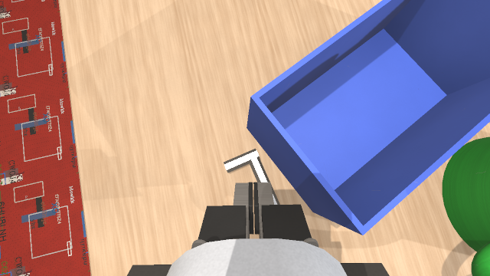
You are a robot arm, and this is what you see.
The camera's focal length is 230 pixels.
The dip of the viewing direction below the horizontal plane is 80 deg.
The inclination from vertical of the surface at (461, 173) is 0 deg.
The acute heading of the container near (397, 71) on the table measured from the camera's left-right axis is 38 deg.
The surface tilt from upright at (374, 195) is 0 deg.
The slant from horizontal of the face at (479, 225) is 90 deg.
